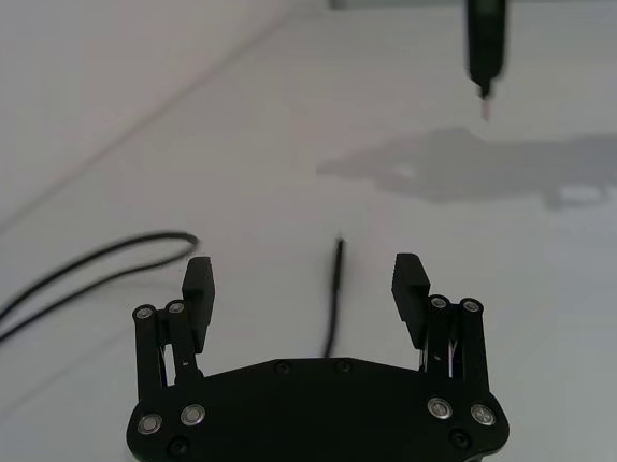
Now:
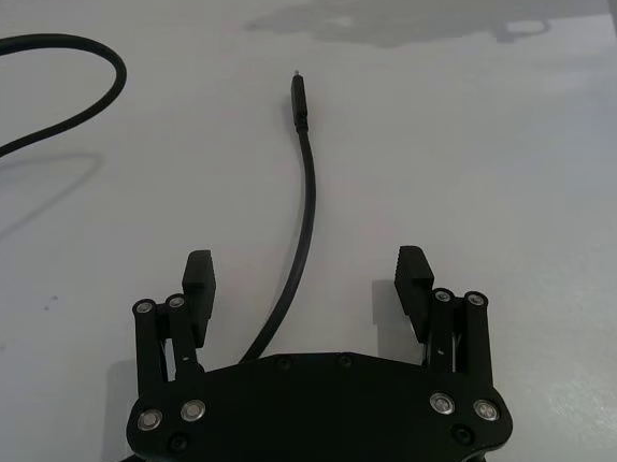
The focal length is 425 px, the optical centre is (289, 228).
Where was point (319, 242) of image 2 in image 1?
hidden
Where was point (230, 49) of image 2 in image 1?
[297, 196]
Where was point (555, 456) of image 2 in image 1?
out of view
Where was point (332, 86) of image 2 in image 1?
[373, 246]
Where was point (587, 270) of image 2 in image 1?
out of view
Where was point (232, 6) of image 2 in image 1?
[309, 150]
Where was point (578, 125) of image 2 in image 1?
[606, 323]
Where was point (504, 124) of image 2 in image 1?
[526, 310]
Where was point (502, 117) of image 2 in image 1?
[525, 302]
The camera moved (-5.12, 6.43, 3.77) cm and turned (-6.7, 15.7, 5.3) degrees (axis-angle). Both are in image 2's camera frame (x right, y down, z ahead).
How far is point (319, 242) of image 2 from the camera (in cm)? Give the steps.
In image 1: hidden, so can't triangulate
Depth by eye ≈ 19.3 cm
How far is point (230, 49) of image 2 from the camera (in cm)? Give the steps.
In image 1: (297, 196)
Lens distortion: small
With the camera's turn undone = (297, 196) rotated by (6.7, -15.7, -5.3) degrees = (172, 148)
Disparity in y = 148 - 49 = 99 px
Pixels from centre = 148 - 228 = -80 px
Depth = (focal length · move down - pixels from centre · move ahead) / disparity = (425 · 6.43 - (-80) · 3.77) / 99 = (2732.75 - (-301.6)) / 99 = 3034.35 / 99 = 30.6 cm
